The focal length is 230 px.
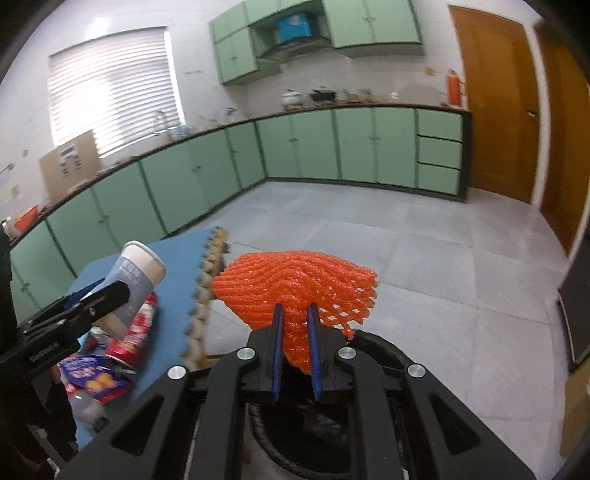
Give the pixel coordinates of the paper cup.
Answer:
[135, 283]

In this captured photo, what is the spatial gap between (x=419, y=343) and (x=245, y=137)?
2.384 metres

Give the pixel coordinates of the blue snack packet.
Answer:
[92,377]

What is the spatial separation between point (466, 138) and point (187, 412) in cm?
200.6

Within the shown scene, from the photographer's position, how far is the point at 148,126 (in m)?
1.696

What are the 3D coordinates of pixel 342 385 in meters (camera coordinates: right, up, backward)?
(0.016, -0.045, -0.066)

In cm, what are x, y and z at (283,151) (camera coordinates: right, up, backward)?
(-12.7, 108.1, -227.3)

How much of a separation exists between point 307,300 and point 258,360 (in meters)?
0.062

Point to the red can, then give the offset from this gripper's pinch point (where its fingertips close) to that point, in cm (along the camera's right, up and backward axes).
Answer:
(135, 332), offset (-22.5, -7.7, -11.4)

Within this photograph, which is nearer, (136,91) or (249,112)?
(136,91)

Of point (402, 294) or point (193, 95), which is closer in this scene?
point (402, 294)

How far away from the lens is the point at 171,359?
0.791ft

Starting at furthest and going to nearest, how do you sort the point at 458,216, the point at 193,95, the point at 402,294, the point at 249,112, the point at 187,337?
the point at 249,112 → the point at 193,95 → the point at 458,216 → the point at 402,294 → the point at 187,337

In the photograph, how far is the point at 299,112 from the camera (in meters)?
1.900

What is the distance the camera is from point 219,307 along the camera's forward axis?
1.042 metres

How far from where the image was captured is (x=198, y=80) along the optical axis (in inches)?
76.84

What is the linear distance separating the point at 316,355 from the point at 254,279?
8.9 centimetres

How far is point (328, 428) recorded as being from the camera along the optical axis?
1.502 feet

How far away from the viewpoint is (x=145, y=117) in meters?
1.635

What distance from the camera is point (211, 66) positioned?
6.554ft
